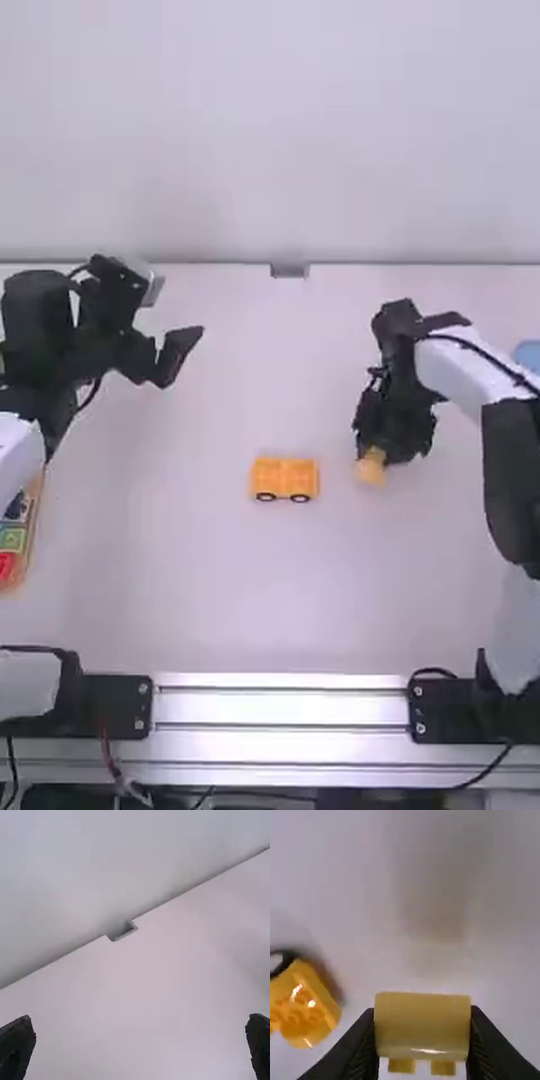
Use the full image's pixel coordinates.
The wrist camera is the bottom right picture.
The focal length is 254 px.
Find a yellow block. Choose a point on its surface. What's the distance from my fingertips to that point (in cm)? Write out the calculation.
Where the fingertips would meet: pixel (423, 1021), depth ≈ 9.5 cm
Yellow block: pixel (423, 1024), depth ≈ 7.9 cm
Ahead = object depth − fingertip depth = 7.9 − 9.5 = -1.6 cm
Right of the fingertips ≈ 0.0 cm
Down from the fingertips ≈ -0.5 cm
Total distance = √(ahead² + right² + down²) = √((-1.6)² + 0.0² + (-0.5)²) = 1.7 cm
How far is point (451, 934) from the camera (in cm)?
12.9
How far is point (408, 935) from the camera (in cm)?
13.4
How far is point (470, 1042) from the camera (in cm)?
8.0
